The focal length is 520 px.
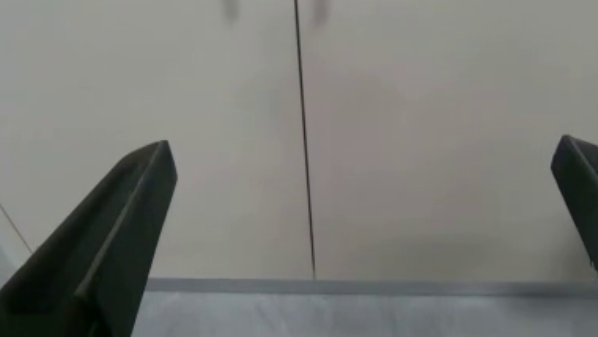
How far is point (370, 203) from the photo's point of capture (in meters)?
0.628

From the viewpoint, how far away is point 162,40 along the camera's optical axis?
496mm

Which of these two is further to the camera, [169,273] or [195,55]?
[169,273]

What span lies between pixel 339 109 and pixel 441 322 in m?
0.455

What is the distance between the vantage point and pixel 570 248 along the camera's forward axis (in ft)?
2.170

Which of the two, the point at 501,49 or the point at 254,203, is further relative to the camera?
the point at 254,203

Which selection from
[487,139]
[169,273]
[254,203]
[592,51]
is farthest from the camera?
[169,273]

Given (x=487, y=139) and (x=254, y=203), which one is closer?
(x=487, y=139)

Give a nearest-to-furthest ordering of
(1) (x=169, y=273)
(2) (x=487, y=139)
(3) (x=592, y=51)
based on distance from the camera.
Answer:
(3) (x=592, y=51), (2) (x=487, y=139), (1) (x=169, y=273)

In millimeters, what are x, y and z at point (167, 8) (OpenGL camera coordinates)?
(-118, 145, -473)

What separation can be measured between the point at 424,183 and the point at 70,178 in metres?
0.429

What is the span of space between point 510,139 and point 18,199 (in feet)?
2.008

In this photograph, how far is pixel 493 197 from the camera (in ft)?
1.988

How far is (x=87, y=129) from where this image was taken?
58.3 cm

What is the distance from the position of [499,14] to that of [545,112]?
0.129 m

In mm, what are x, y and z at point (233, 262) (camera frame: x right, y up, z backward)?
(-92, -133, -731)

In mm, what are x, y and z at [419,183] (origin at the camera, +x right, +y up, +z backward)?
(142, -17, -598)

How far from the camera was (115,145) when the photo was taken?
1.957 ft

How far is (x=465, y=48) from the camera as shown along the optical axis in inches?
18.64

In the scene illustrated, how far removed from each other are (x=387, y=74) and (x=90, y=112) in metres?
0.320

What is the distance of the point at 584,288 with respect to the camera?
0.790 metres

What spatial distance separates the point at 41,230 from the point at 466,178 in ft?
1.870

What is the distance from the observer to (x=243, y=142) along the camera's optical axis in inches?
22.62
